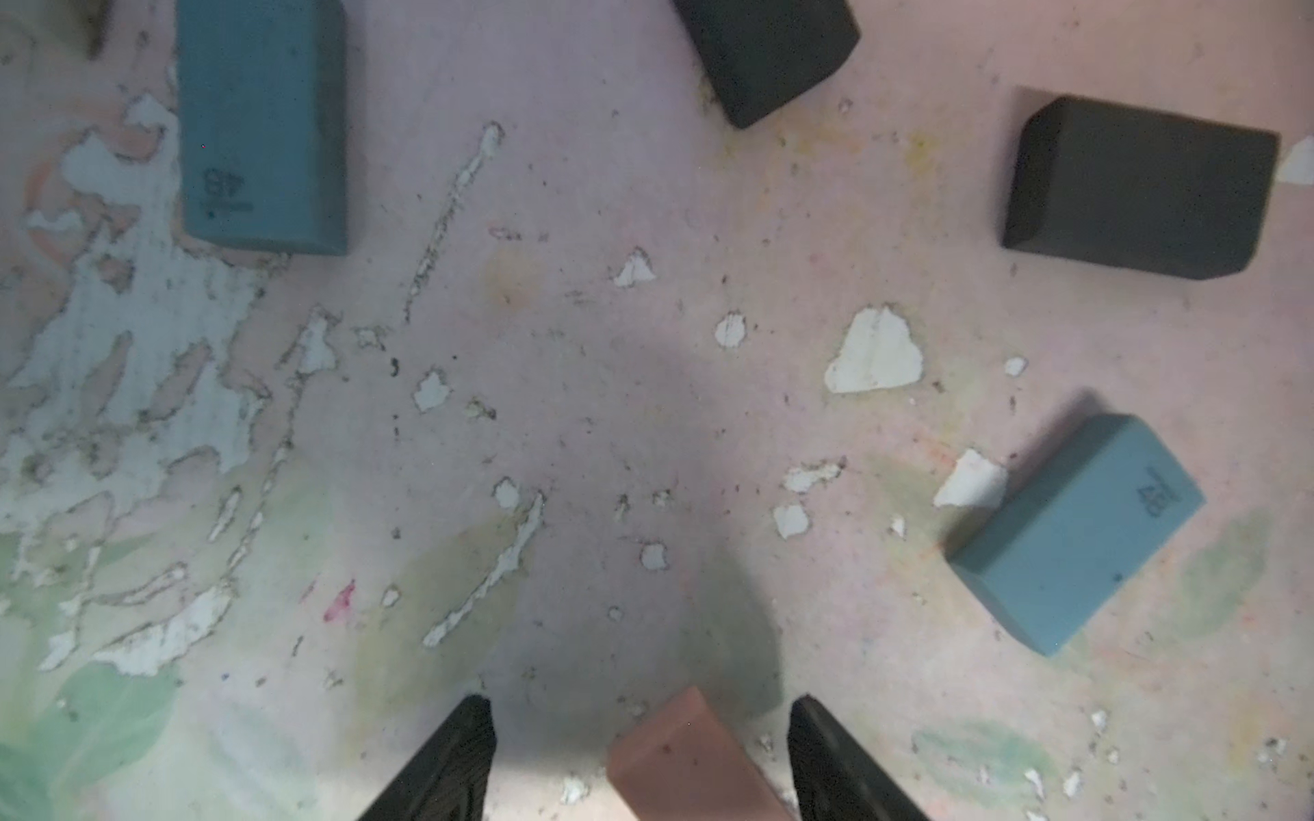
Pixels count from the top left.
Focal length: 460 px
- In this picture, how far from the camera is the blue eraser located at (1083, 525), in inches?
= 3.6
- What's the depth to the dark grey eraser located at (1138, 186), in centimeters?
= 8.7
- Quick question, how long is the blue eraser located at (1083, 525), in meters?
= 0.046
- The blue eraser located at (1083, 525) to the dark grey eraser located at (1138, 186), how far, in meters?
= 0.062
